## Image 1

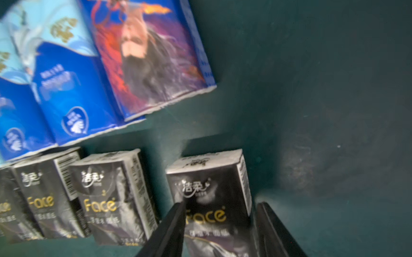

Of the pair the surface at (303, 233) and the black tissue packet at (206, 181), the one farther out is the surface at (303, 233).
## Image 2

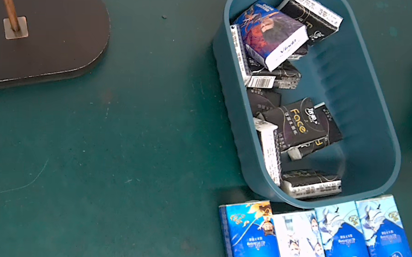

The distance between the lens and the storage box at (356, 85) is 0.404 m.
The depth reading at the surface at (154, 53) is 0.385 m.
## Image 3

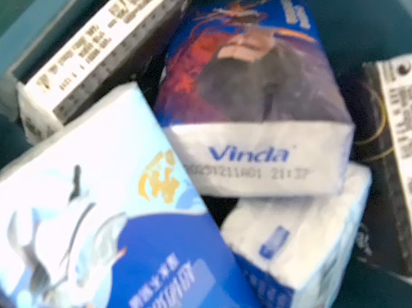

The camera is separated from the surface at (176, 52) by 0.122 m.
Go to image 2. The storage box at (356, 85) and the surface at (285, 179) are 0.131 m apart.
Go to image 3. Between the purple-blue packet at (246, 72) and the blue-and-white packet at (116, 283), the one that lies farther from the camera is the purple-blue packet.
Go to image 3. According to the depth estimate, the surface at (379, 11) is 0.156 m from the camera.
